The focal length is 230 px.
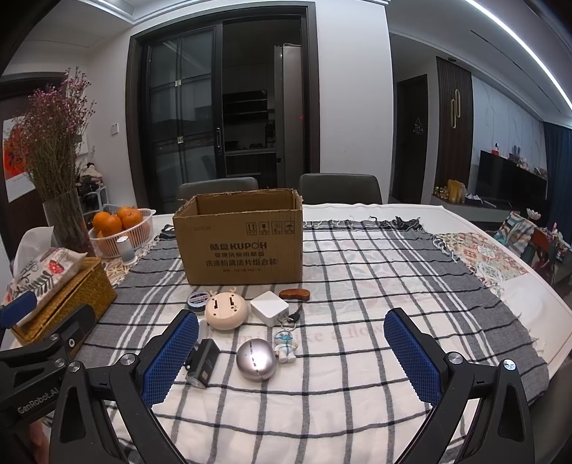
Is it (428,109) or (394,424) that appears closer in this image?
(394,424)

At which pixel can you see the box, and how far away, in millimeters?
(243, 237), 380 millimeters

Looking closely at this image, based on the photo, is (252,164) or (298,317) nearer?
(298,317)

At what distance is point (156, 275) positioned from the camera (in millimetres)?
461

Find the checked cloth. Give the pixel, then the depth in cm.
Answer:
(360,287), 41.0 cm

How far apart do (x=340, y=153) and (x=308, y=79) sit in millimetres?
628

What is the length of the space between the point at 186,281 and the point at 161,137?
1672 millimetres

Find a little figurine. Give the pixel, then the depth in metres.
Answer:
(286, 346), 0.274 metres

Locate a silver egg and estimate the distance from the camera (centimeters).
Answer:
(256, 360), 24.4 centimeters

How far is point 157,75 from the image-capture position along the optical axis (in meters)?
1.326

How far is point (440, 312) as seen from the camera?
0.321 m

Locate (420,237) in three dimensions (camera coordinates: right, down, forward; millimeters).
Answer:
(403, 12, 591)

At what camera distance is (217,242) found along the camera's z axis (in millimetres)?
383

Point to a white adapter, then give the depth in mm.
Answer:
(269, 307), 341 mm

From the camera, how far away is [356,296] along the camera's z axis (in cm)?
38.7

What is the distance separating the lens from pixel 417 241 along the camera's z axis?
0.575m

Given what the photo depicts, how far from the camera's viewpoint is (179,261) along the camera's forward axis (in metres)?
0.518

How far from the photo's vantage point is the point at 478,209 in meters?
2.129

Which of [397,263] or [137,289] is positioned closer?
[137,289]

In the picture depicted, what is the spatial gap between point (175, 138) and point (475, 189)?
3762mm

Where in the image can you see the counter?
(525, 298)

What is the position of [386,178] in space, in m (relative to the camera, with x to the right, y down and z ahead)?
(0.820, -0.449, 1.679)

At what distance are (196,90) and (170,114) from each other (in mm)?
287
